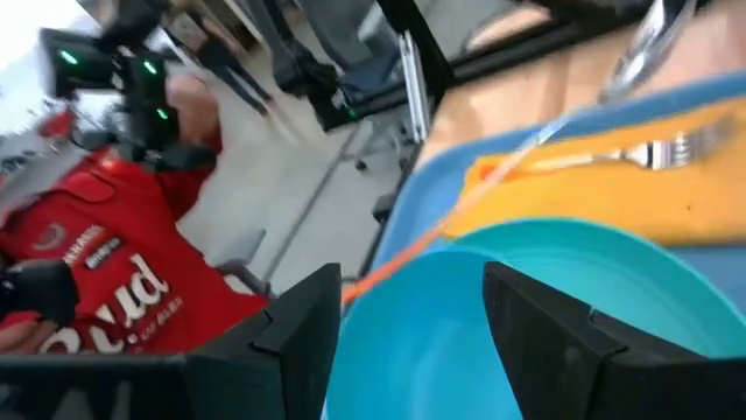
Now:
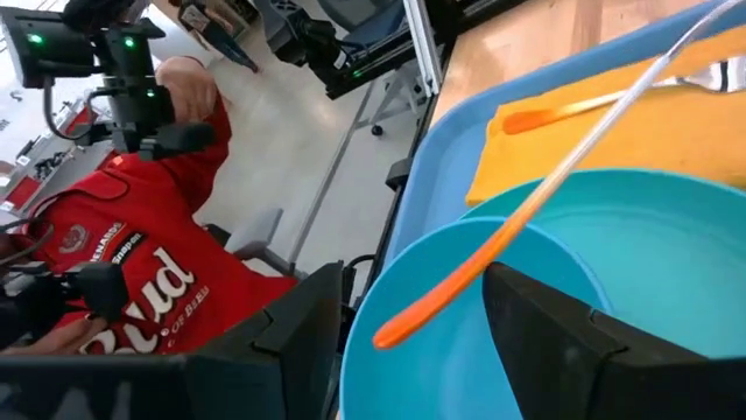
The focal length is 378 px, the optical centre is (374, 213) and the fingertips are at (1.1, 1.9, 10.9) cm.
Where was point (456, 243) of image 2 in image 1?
[438, 267]
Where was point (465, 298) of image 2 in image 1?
[440, 315]
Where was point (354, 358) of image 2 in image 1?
[341, 360]
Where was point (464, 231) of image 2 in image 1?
[446, 258]
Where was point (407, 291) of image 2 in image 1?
[392, 305]
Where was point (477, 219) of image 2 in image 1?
[457, 249]
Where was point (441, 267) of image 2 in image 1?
[421, 286]
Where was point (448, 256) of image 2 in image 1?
[430, 278]
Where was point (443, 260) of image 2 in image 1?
[424, 280]
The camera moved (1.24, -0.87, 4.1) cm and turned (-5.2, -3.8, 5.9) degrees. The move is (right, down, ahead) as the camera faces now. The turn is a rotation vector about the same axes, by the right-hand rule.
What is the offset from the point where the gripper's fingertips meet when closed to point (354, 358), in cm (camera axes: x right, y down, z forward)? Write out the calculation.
In image 1: (341, 360)
Lens distortion: small
Without the rotation = (341, 360) rotated by (5.2, 3.8, -5.9) degrees = (380, 323)
Parallax in y = 323 - 358 = -35 px
Pixels from centre = 323 - 213 = 110 px
Depth = (focal length * move down - pixels from centre * move ahead) / parallax = (378 * (-0.87) - 110 * 4.1) / (-35) = (-328.86 - 451) / (-35) = -779.86 / (-35) = 22.3 cm
Right of the camera = (x - centre x) * depth / focal length = (354 - 374) * 22.3 / 378 = -1.2 cm
Down from the camera = (y - centre y) * depth / focal length = (358 - 213) * 22.3 / 378 = 8.6 cm
From the fingertips = (right, down, depth) - fingertips = (-1.2, 8.6, 22.3) - (1.1, 1.9, 10.9) = (-2.3, 6.7, 11.4) cm
Between the fingers? no
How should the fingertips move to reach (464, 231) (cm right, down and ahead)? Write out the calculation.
In image 1: (446, 258)
Lens distortion: small
Without the rotation = (446, 258) rotated by (5.2, 3.8, -5.9) degrees = (474, 215)
Parallax in y = 215 - 231 = -16 px
Pixels from centre = 215 - 213 = 2 px
Depth = (focal length * move down - pixels from centre * move ahead) / parallax = (378 * (-0.87) - 2 * 4.1) / (-16) = (-328.86 - 8.2) / (-16) = -337.06 / (-16) = 21.1 cm
Right of the camera = (x - centre x) * depth / focal length = (464 - 374) * 21.1 / 378 = 5.0 cm
Down from the camera = (y - centre y) * depth / focal length = (231 - 213) * 21.1 / 378 = 1.0 cm
From the fingertips = (right, down, depth) - fingertips = (5.0, 1.0, 21.1) - (1.1, 1.9, 10.9) = (3.9, -0.9, 10.2) cm
Between the fingers? no
